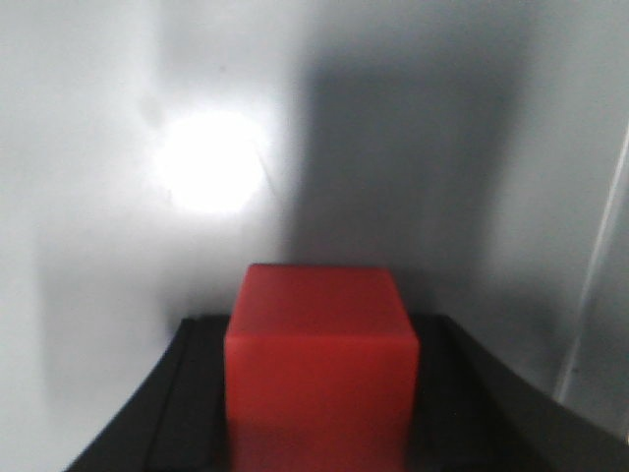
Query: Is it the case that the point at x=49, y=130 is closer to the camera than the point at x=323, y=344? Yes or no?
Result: no
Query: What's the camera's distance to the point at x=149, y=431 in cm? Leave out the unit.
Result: 7.6
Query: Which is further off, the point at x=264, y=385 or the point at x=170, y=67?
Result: point at x=170, y=67
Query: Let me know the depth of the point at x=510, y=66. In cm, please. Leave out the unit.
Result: 10.3
